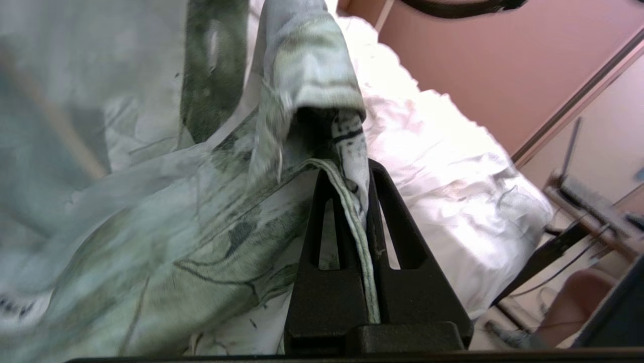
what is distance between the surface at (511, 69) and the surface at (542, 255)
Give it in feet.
5.0 ft
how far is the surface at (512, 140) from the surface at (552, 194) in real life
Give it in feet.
It's about 4.9 ft.
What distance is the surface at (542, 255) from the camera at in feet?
Its depth is about 3.7 ft.
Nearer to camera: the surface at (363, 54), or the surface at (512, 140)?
Closer: the surface at (363, 54)
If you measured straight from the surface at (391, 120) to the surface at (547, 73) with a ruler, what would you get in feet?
Looks like 5.4 ft.
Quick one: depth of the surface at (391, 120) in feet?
3.5 ft.
